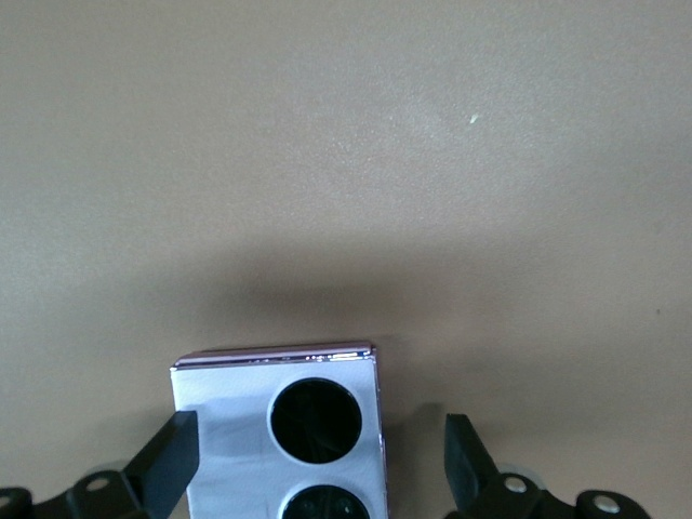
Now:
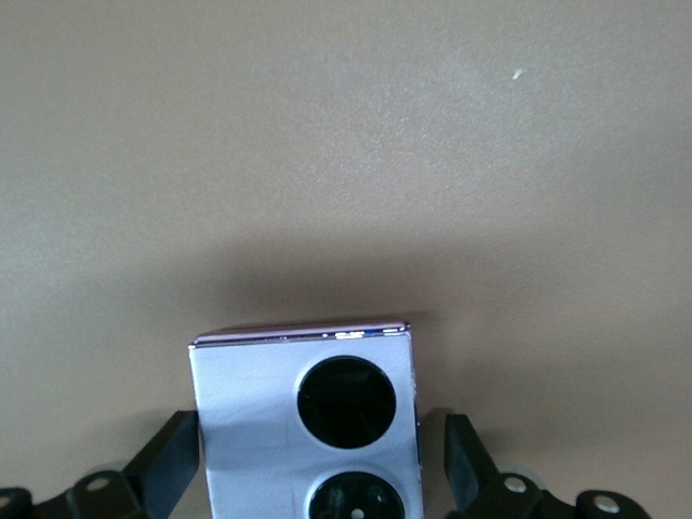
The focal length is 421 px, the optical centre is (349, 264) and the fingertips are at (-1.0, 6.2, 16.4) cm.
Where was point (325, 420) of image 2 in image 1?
[296, 437]
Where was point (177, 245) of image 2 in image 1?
[171, 254]
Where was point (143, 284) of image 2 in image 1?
[140, 290]
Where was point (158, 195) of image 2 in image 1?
[153, 202]
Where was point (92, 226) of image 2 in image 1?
[91, 232]
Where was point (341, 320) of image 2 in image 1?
[312, 343]
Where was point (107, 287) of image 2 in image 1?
[106, 292]
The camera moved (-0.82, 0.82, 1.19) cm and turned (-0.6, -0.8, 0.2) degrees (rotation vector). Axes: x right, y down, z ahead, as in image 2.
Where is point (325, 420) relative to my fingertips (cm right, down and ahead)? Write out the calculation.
Same point in image 1: (296, 437)
Lens distortion: small
Without the rotation = (296, 437) rotated by (0.6, 0.8, -0.2) degrees = (303, 432)
Disparity in x = 303 - 325 = -22 px
Pixels from centre = 303 - 349 = -46 px
Depth = (focal length * move right - pixels from centre * move ahead) / disparity = (421 * (-0.82) - (-46) * 1.19) / (-22) = (-345.22 - (-54.74)) / (-22) = -290.48 / (-22) = 13.2 cm
Right of the camera = (x - centre x) * depth / focal length = (325 - 349) * 13.2 / 421 = -0.8 cm
Down from the camera = (y - centre y) * depth / focal length = (420 - 264) * 13.2 / 421 = 4.9 cm
Offset = (right, down, depth) - fingertips = (-0.8, 4.9, 13.2) - (-1.0, 6.2, 16.4) = (0.2, -1.3, -3.2) cm
Between the fingers? maybe
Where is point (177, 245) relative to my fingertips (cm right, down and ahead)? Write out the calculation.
Same point in image 1: (171, 254)
Lens distortion: small
Without the rotation = (171, 254) rotated by (0.6, 0.8, -0.2) degrees = (178, 250)
Disparity in y = 250 - 245 = 5 px, too small to triangulate
Depth by eye ≈ 15.0 cm
Right of the camera = (x - centre x) * depth / focal length = (177 - 349) * 15.0 / 421 = -6.1 cm
Down from the camera = (y - centre y) * depth / focal length = (245 - 264) * 15.0 / 421 = -0.7 cm
Offset = (right, down, depth) - fingertips = (-6.1, -0.7, 15.0) - (-1.0, 6.2, 16.4) = (-5.1, -6.9, -1.4) cm
Between the fingers? no
